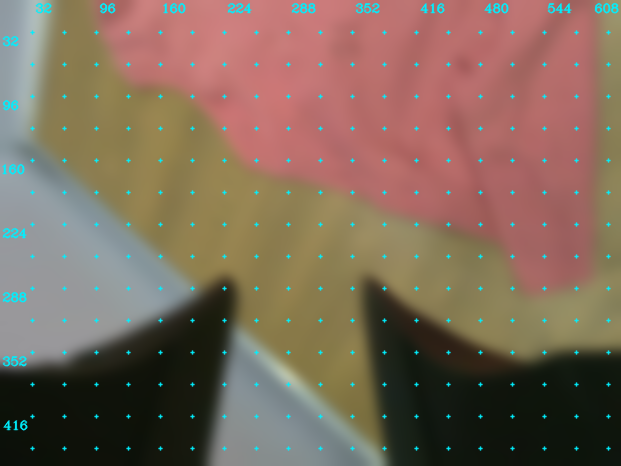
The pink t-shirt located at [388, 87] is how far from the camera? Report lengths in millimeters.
280 mm
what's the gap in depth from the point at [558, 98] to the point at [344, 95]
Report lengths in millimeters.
61 mm
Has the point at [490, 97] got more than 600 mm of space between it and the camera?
No
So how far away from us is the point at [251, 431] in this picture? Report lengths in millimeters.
366 mm
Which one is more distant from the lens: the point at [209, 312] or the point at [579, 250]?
The point at [579, 250]
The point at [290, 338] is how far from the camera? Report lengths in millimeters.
366 mm
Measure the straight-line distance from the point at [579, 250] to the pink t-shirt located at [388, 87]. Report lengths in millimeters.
172 mm
